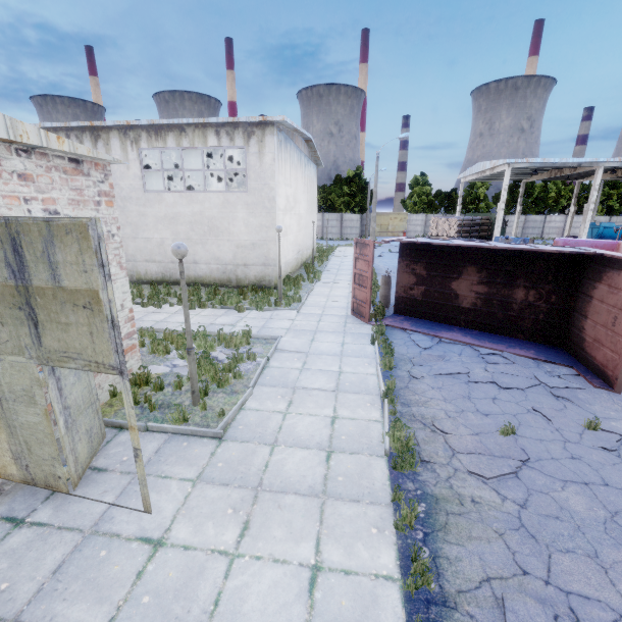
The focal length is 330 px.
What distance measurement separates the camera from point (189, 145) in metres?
16.0

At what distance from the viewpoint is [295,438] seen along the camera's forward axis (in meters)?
6.07

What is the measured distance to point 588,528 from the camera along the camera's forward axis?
439cm

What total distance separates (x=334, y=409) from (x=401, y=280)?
722 centimetres

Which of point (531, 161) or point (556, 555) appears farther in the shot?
point (531, 161)

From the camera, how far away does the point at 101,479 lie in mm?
5110

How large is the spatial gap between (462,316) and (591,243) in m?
4.49

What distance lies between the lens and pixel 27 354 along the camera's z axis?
4.06m

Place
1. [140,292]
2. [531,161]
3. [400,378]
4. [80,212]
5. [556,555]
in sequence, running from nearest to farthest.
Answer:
1. [556,555]
2. [80,212]
3. [400,378]
4. [140,292]
5. [531,161]

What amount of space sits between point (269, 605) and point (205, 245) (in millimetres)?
16151

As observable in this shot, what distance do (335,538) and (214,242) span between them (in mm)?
15506

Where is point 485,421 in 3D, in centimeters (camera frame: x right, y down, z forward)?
(352, 222, 656)

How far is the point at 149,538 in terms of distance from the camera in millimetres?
4195

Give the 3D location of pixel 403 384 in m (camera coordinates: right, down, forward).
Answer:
(2.26, 1.81, 8.00)

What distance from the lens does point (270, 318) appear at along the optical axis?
12788 millimetres

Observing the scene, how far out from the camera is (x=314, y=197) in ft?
97.6

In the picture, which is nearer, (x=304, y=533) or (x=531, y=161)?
(x=304, y=533)

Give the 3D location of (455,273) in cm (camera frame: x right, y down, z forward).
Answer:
(503, -130, 1139)

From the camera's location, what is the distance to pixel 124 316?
7.65 metres

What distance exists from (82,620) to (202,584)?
1.18 m

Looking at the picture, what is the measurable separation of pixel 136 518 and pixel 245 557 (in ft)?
5.50

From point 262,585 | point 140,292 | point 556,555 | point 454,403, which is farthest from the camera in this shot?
point 140,292
